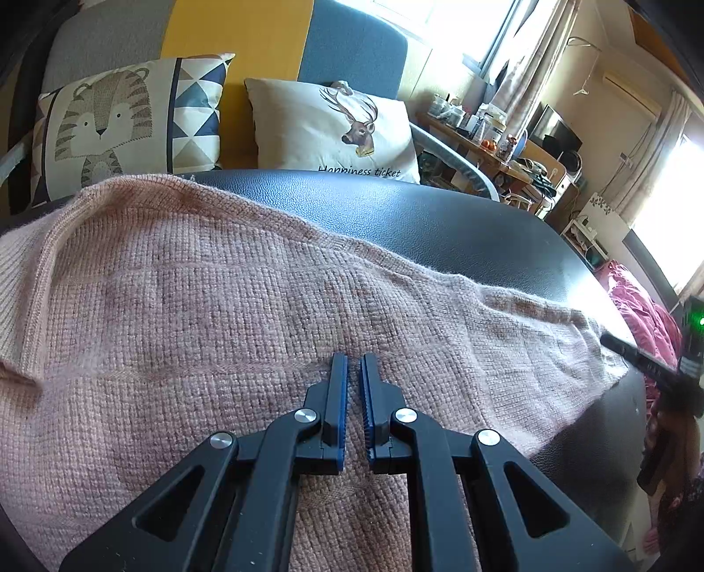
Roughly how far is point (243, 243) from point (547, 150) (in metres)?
2.821

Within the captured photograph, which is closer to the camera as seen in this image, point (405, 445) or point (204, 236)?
point (405, 445)

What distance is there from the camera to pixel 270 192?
0.688 feet

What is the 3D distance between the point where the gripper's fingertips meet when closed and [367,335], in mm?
17

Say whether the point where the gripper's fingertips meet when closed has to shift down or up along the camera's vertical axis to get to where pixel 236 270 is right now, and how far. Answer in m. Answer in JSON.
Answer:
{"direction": "up", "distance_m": 0.046}

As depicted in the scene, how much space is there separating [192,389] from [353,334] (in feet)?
0.264

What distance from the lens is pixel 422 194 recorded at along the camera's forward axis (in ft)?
1.056

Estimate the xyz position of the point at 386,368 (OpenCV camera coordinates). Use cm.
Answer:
(2.0, 3.7, 12.8)

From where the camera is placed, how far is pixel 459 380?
13.7 cm

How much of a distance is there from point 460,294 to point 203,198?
0.189m

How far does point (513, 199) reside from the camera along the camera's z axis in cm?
114.6

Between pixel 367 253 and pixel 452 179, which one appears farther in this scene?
pixel 452 179

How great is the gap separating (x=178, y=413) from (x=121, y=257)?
0.091 metres

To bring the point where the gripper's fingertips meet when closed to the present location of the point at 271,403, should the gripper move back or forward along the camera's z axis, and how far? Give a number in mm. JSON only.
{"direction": "back", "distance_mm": 31}

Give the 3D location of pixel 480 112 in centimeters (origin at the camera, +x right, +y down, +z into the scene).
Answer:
(72.1, -97.3, 108.2)

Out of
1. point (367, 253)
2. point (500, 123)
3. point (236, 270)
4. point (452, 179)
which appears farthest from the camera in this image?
point (452, 179)

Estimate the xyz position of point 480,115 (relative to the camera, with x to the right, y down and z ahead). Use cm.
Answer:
(71.1, -95.1, 107.7)

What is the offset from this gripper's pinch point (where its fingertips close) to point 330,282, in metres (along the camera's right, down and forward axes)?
(-0.009, -0.041, 0.016)

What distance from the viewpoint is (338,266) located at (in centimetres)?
15.5

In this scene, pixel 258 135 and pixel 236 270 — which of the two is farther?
pixel 258 135

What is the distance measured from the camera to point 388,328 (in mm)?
143

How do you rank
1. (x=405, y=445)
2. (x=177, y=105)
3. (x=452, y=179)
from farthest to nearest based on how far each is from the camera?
(x=452, y=179) → (x=177, y=105) → (x=405, y=445)

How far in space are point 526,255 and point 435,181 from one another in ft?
3.581

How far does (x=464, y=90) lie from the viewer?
3.530 feet

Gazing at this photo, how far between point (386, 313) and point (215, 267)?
95 millimetres

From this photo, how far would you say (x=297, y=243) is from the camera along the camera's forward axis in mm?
156

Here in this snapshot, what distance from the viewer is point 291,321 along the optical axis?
0.414 ft
